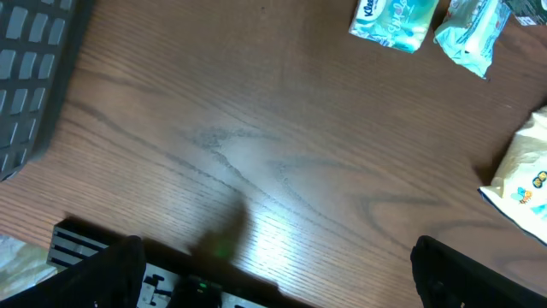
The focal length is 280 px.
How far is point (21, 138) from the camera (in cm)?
28.8
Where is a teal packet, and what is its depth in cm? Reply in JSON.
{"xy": [467, 32], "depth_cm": 25.8}
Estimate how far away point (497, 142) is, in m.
0.323
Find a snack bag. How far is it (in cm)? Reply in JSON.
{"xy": [515, 193], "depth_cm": 31.0}
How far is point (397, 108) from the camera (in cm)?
31.9
